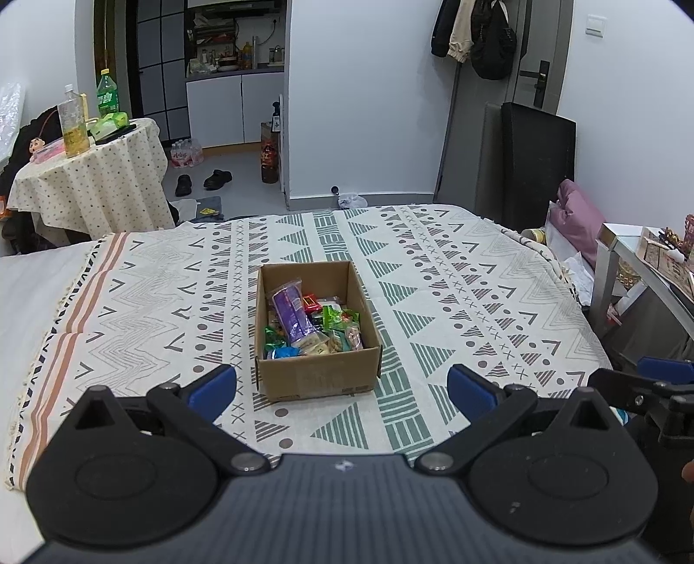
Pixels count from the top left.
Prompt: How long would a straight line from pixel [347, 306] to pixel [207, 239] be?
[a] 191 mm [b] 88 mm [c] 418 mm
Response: c

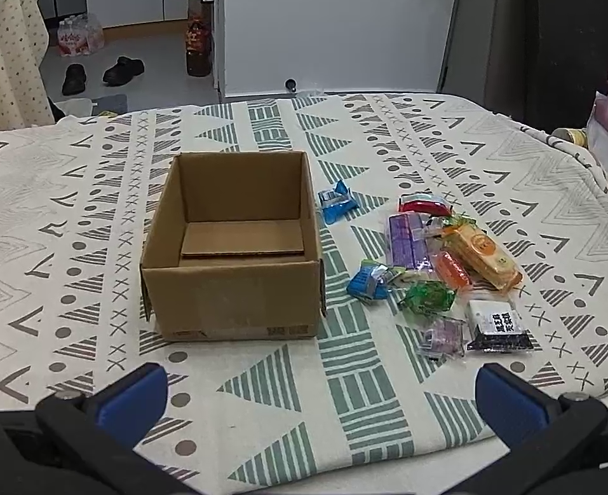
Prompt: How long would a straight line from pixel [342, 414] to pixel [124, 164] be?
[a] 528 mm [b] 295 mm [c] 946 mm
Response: a

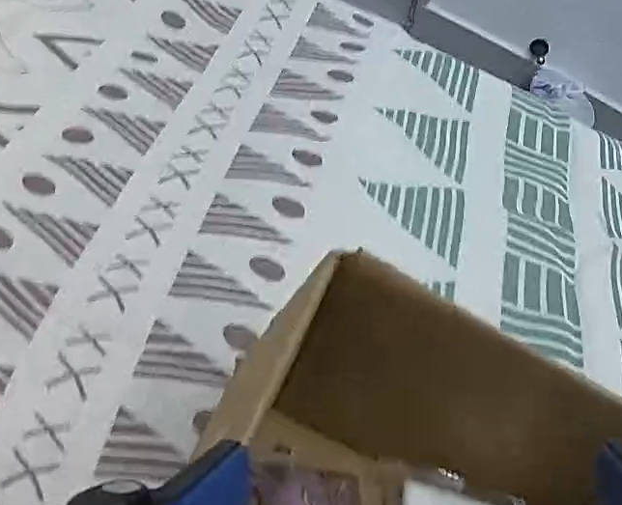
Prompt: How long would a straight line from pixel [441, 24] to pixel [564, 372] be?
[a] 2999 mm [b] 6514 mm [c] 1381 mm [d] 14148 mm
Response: c

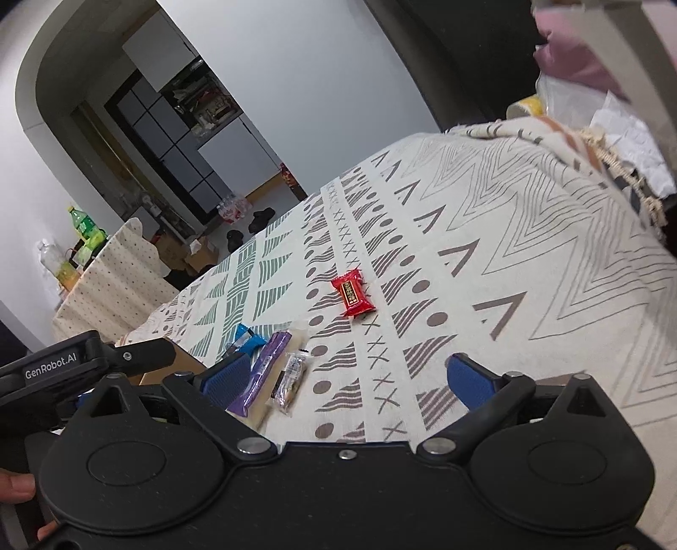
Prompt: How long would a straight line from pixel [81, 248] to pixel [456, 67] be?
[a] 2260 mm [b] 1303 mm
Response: b

